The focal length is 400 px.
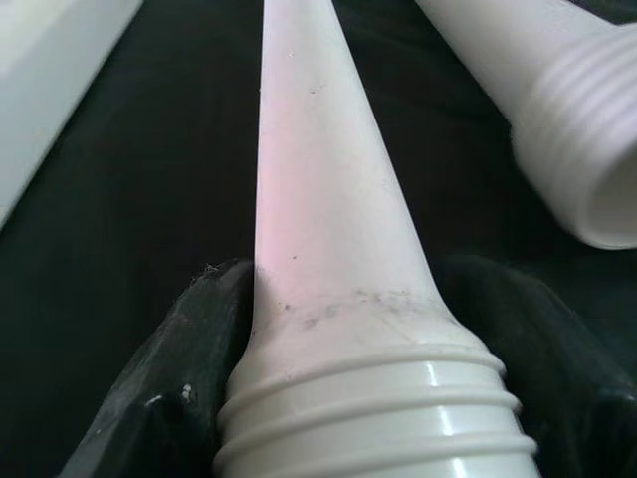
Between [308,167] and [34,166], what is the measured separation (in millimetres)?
165

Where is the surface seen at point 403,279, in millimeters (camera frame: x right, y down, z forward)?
(16, 8, 73)

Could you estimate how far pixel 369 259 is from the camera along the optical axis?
0.075 metres

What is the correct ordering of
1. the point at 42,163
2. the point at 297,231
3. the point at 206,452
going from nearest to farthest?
the point at 206,452 → the point at 297,231 → the point at 42,163

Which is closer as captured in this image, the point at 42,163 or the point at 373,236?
the point at 373,236

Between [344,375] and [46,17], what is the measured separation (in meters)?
0.260

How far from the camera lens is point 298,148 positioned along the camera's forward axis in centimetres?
9.9

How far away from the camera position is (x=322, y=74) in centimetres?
11.9

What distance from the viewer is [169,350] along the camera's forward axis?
61 mm

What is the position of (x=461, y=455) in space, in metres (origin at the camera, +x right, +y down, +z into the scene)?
(0.019, 0.029, 0.052)

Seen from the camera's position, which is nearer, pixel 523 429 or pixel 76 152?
pixel 523 429

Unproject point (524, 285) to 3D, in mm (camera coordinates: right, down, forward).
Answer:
(37, 9, 72)

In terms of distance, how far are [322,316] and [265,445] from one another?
0.020 metres

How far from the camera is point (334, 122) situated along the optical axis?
10.3 cm

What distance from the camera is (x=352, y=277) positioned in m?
0.072

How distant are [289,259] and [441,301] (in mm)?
30

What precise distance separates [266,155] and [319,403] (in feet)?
0.230

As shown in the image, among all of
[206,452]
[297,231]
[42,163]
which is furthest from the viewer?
[42,163]

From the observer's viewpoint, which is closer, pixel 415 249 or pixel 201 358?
pixel 201 358

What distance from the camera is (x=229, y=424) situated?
6.1cm

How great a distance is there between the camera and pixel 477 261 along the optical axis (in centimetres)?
8.1

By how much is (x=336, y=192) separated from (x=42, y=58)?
0.676 feet

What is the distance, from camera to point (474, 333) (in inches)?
2.93
